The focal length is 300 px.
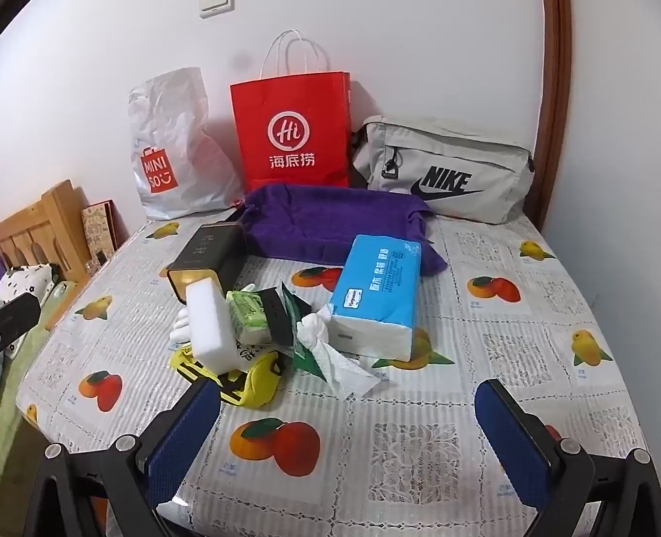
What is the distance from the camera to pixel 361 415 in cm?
25.4

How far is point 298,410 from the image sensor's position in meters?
0.26

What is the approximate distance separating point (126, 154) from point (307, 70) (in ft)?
1.91

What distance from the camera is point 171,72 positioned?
424 millimetres

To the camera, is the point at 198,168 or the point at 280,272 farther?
the point at 198,168

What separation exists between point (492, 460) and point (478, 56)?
2.518ft

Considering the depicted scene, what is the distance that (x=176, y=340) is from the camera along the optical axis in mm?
329

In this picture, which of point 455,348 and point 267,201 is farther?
point 267,201

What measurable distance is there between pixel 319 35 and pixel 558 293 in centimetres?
69.9

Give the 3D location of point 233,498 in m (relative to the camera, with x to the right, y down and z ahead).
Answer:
(-0.086, 0.190, 0.189)

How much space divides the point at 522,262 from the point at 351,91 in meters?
0.51

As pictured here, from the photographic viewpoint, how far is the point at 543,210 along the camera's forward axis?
2.126 ft

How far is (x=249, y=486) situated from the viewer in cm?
19.9

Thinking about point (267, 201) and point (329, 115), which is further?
point (267, 201)

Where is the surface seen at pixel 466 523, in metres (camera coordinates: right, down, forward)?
(0.106, 0.201, 0.156)

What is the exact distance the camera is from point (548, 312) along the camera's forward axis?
0.34 m

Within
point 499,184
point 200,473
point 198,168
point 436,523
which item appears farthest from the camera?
point 198,168

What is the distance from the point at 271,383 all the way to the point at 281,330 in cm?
5.4

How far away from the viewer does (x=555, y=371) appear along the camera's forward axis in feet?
0.85

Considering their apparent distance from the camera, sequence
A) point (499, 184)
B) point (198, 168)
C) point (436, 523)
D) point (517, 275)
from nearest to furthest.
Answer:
point (436, 523), point (517, 275), point (499, 184), point (198, 168)

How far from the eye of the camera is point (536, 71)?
49.3 centimetres

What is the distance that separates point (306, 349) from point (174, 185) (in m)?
0.48

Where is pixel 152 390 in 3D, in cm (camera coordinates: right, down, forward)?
(-20.5, 13.2, 27.7)
